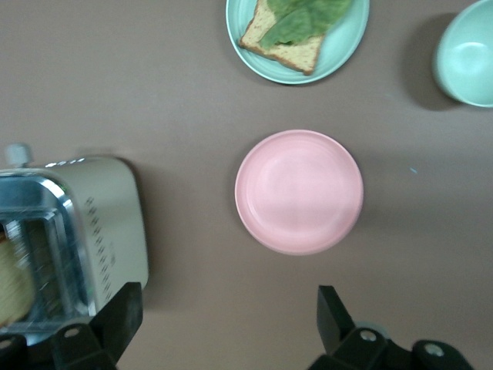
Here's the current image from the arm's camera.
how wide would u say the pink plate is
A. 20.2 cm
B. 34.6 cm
A.
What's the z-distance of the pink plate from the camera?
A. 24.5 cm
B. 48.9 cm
B.
